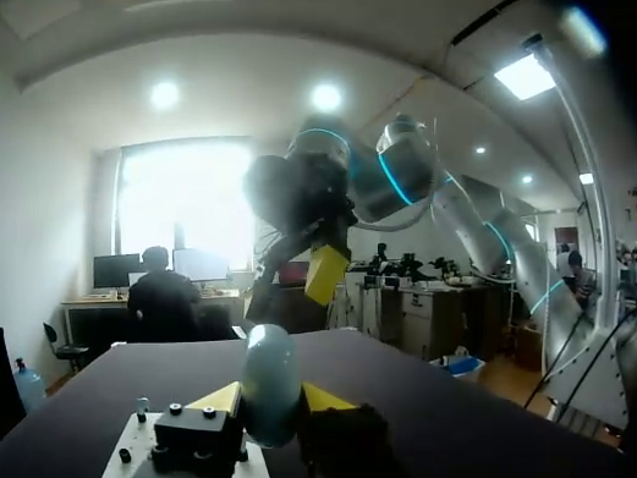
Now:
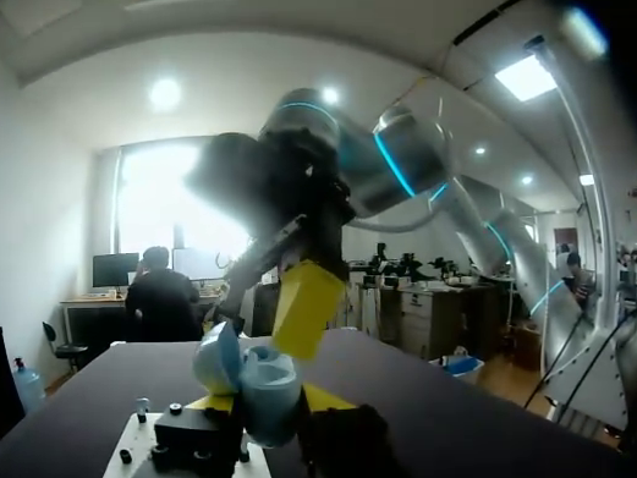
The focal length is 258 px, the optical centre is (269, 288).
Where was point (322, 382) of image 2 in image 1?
[322, 382]
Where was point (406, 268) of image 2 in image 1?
[407, 268]
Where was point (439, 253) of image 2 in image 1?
[440, 253]
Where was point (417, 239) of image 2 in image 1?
[417, 238]
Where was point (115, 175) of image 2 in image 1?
[116, 176]
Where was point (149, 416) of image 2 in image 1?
[149, 416]
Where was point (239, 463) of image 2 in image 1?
[238, 463]
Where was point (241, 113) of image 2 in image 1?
[239, 114]
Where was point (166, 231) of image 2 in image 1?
[167, 232]
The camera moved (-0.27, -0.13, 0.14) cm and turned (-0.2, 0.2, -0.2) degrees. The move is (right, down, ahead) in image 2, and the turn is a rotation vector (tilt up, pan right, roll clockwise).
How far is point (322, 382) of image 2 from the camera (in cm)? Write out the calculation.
Same point in image 1: (322, 382)
Lens distortion: too large to triangulate
Estimated depth ≈ 39.1 cm
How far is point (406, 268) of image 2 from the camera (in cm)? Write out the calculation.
Same point in image 1: (407, 268)
Lens distortion: too large to triangulate
Estimated depth ≈ 182.7 cm
